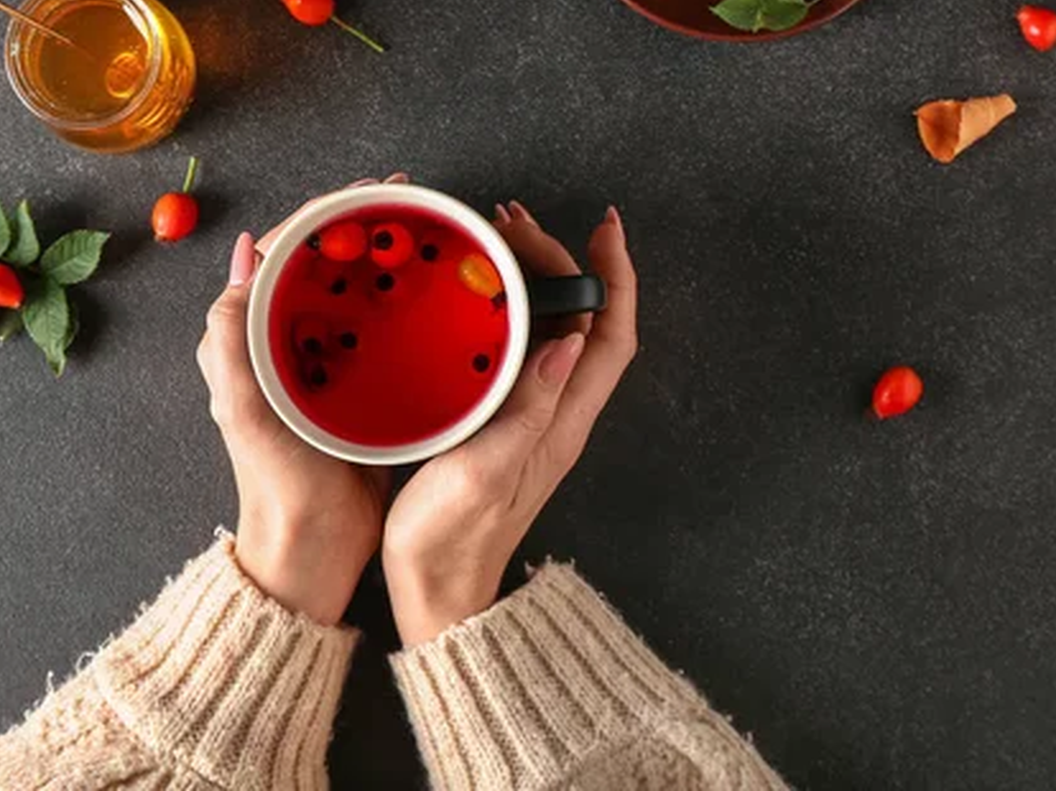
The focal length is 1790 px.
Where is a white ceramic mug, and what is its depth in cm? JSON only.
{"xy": [508, 276], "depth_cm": 67.9}
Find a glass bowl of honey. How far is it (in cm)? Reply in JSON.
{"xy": [100, 65], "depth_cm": 79.6}
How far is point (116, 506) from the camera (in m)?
0.816
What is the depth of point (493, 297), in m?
0.692
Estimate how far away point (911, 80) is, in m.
0.809
